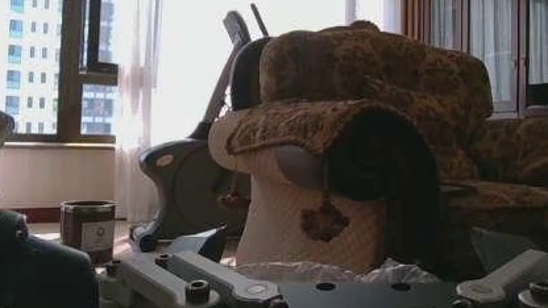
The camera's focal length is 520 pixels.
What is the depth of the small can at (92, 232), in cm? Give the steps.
True size ~ 19.7 cm
Opposite edges: (61, 232), (113, 232)
Apparent size = 113 - 61 = 52 px
Depth = focal length * true size / apparent size = 520 * 19.7 / 52 = 197.0 cm
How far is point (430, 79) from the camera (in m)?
1.89
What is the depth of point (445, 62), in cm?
196.0
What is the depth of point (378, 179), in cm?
111.1
